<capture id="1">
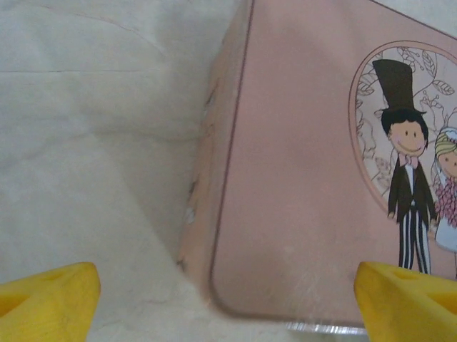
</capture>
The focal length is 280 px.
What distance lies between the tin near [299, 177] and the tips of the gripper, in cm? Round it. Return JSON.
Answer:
{"estimate_cm": 5}
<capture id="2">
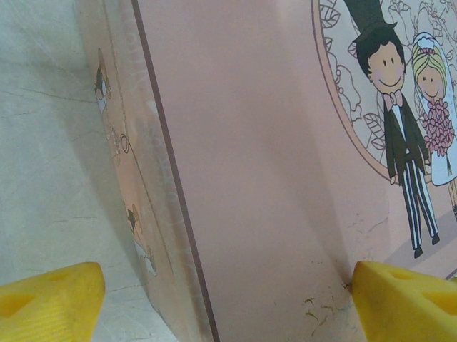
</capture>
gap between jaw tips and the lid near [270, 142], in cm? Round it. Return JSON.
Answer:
{"estimate_cm": 5}
